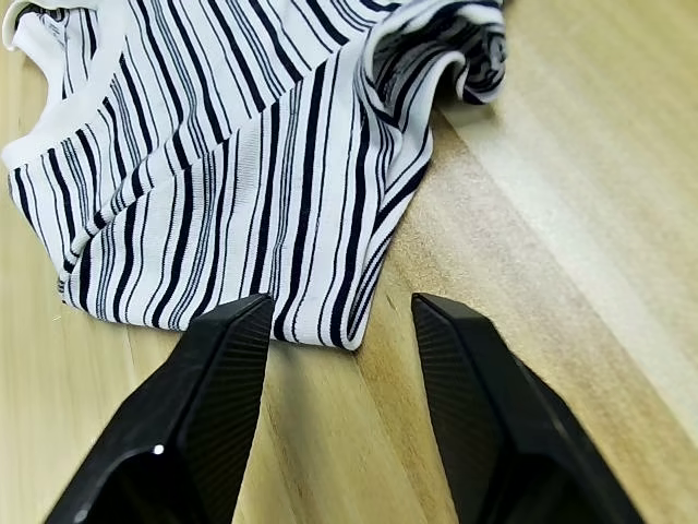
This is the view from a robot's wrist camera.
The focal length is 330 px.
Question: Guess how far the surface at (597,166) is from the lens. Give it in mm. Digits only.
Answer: 84

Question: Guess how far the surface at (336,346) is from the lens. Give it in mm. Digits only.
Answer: 96

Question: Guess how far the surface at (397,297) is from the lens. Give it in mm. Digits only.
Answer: 95

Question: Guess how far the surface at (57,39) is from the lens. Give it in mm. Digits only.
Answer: 189

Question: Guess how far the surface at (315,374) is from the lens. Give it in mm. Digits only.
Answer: 100

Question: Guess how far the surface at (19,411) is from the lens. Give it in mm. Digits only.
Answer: 146

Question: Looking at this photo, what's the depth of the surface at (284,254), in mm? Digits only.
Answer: 107

